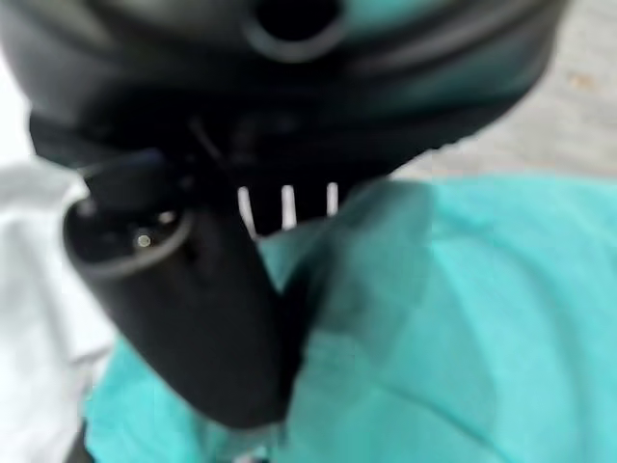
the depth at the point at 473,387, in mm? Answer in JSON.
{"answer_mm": 81}
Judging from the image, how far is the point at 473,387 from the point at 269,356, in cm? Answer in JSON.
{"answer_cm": 5.7}
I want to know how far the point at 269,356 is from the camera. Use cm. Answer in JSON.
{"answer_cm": 7.4}
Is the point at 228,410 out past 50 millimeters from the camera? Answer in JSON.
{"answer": true}
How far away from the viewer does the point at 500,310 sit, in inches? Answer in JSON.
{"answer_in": 3.9}
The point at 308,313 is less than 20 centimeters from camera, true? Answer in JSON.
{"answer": true}
